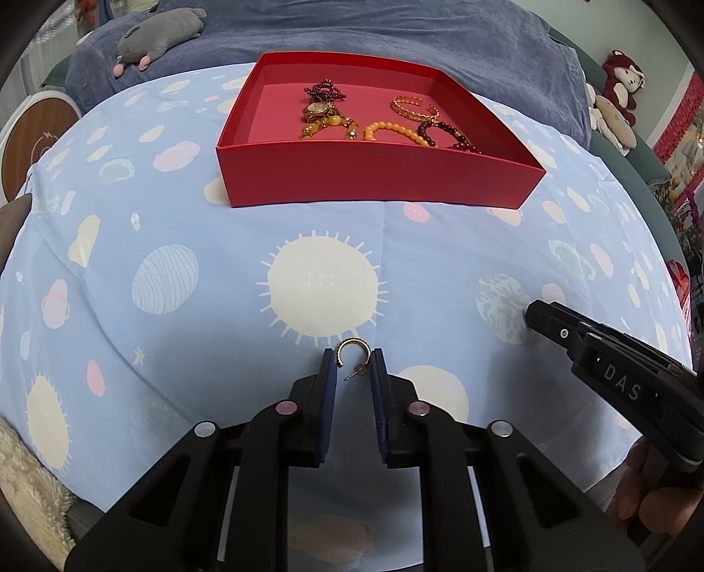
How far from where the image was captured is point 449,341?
141 millimetres

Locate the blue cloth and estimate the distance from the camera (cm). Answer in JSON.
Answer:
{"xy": [175, 246], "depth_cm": 14.3}

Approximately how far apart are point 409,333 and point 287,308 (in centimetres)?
6.5

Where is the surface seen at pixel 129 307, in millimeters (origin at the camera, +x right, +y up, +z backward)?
(-131, -13, -119)

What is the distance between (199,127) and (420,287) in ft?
0.86

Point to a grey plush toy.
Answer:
(154, 34)

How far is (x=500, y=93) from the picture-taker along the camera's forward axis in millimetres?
682

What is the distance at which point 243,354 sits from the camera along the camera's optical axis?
12.1cm

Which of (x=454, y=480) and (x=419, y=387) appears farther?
(x=419, y=387)

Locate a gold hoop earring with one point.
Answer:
(353, 354)

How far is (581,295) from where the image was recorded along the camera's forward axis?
0.18 m

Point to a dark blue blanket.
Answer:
[396,31]

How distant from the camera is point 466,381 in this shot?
0.428ft

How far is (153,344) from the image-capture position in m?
0.11

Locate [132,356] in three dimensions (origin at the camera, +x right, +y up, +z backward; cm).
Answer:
(-11.9, -3.8, -10.6)

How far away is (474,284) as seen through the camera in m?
0.16

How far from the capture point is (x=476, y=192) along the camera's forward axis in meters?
0.18

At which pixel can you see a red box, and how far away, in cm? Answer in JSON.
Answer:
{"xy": [378, 188], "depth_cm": 17.1}

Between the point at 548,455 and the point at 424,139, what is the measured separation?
0.28 metres

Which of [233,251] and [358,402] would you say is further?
[233,251]

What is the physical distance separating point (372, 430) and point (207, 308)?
10.3 cm
